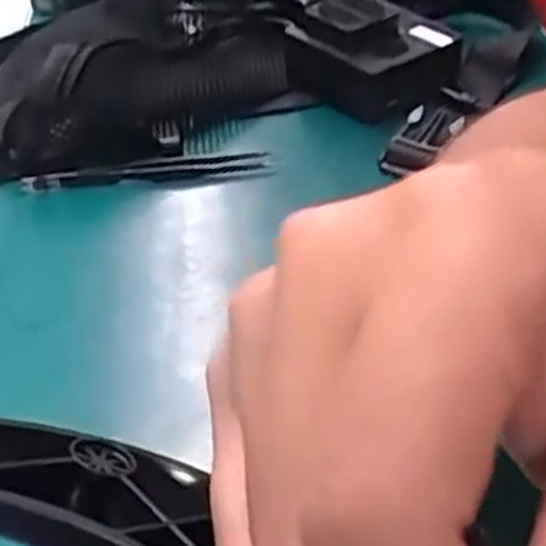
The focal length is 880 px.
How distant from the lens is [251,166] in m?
0.459

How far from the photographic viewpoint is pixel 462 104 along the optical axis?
481mm

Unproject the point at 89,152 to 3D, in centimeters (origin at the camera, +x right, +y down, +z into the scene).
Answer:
(-9.2, -6.1, 44.3)

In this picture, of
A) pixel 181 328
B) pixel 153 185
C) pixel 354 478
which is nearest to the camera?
pixel 354 478

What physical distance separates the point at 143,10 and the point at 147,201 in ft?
0.617

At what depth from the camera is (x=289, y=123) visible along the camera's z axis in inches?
19.41

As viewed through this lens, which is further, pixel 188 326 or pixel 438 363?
pixel 188 326

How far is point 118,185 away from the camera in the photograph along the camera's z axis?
44.7cm

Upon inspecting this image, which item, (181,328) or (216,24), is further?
(216,24)

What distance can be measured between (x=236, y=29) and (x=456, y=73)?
14.4 centimetres

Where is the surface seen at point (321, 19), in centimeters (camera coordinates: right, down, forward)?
(2.7, -14.1, 49.8)

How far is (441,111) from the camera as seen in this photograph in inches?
18.33

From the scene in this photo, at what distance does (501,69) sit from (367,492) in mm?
466

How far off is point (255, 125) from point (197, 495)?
14.06 inches

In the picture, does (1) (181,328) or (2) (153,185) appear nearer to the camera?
(1) (181,328)

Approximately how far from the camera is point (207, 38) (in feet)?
1.786

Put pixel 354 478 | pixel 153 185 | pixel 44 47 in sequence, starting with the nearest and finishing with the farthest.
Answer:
pixel 354 478
pixel 153 185
pixel 44 47

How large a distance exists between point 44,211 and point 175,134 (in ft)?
0.264

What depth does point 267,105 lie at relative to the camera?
505 mm

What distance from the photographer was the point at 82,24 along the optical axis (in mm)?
537

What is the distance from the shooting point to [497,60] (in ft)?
1.698

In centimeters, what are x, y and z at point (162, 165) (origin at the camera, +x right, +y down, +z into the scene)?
(-5.7, -5.5, 45.3)

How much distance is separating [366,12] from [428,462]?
445mm
